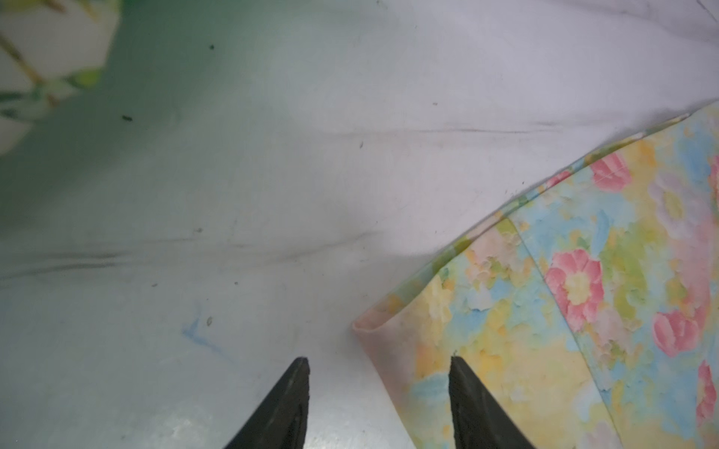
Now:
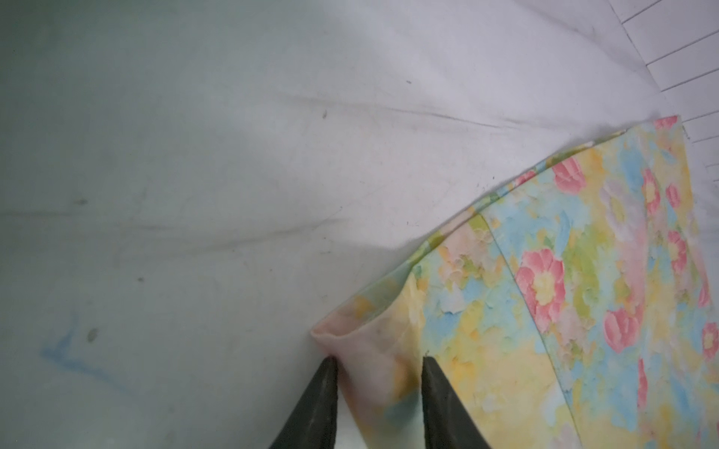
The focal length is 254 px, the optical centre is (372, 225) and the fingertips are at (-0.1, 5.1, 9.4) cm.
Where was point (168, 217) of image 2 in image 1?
[251, 237]
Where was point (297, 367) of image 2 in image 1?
[343, 352]
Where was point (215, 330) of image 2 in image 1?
[285, 321]
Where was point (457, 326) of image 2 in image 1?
[484, 322]
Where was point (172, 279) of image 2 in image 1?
[255, 282]
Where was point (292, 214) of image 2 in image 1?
[337, 230]
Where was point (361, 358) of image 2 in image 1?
[389, 345]
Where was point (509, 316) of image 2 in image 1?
[537, 314]
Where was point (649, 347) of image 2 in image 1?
[716, 351]
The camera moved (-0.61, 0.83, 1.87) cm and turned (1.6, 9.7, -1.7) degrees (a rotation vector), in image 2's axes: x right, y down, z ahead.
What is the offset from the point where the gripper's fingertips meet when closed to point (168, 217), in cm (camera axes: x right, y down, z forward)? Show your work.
In image 1: (251, 237)
Lens distortion: small
With the camera's turn undone = (251, 237) rotated by (-1.6, -9.7, 1.7) degrees = (192, 241)
Shift in x = 192 − 168 = 24 px
Pixels from centre = 192 − 372 = -180 px
Depth = (focal length × move right − pixels from centre × move ahead) ÷ shift = (254 × (-0.61) − (-180) × 1.87) ÷ 24 = (-154.94 − (-336.6)) ÷ 24 = 181.66 ÷ 24 = 7.6 cm
Right of the camera = (x − centre x) × depth ÷ focal length = (168 − 372) × 7.6 ÷ 254 = -6.1 cm
Down from the camera = (y − centre y) × depth ÷ focal length = (217 − 225) × 7.6 ÷ 254 = -0.2 cm
Offset = (right, down, depth) − fingertips = (-6.1, -0.2, 7.6) − (-0.1, 5.1, 9.4) = (-6.0, -5.3, -1.8) cm
Would the fingertips close on that exact spot? no
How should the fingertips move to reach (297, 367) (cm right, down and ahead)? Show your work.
In image 1: (343, 352)
Lens distortion: small
With the camera's turn undone = (343, 352) rotated by (-1.6, -9.7, 1.7) degrees = (293, 364)
Shift in x = 293 − 297 = -4 px, too small to triangulate
Estimated depth ≈ 9.3 cm
Right of the camera ≈ -2.7 cm
Down from the camera ≈ 4.9 cm
Offset = (right, down, depth) − fingertips = (-2.7, 4.9, 9.3) − (-0.1, 5.1, 9.4) = (-2.6, -0.2, -0.1) cm
Would the fingertips close on that exact spot? maybe
